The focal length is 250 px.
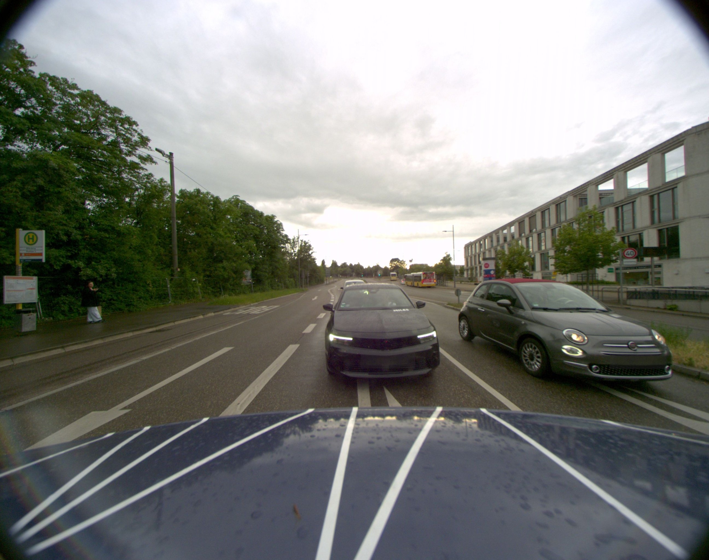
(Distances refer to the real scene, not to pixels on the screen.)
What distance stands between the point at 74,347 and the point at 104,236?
7310mm

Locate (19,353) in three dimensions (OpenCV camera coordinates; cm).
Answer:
(-861, 181, 637)

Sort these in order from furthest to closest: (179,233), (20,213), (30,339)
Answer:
(179,233) → (20,213) → (30,339)

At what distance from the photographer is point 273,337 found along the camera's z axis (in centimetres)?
767

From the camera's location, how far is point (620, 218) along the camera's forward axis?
3140 centimetres

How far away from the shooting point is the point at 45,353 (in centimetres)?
628

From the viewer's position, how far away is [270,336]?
793 cm

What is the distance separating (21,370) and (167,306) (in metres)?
12.4

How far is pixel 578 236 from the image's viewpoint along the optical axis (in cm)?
1758

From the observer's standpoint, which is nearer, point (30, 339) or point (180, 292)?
point (30, 339)

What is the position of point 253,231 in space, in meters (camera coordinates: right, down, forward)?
(-13.49, -6.84, 32.96)

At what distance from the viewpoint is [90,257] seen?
11738mm

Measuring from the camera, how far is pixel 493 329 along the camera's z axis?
15.5ft

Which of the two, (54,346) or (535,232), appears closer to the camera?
(54,346)

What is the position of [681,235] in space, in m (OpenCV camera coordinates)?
(32.17, -4.72, 24.60)

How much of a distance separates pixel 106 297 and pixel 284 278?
1282 inches

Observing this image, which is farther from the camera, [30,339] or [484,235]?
[484,235]

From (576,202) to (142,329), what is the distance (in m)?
53.6

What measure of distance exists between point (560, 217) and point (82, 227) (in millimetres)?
58020

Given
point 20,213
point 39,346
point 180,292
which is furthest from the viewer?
point 180,292

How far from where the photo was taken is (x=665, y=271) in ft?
85.6

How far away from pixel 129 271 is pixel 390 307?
15709 mm

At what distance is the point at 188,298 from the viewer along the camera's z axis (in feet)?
64.6
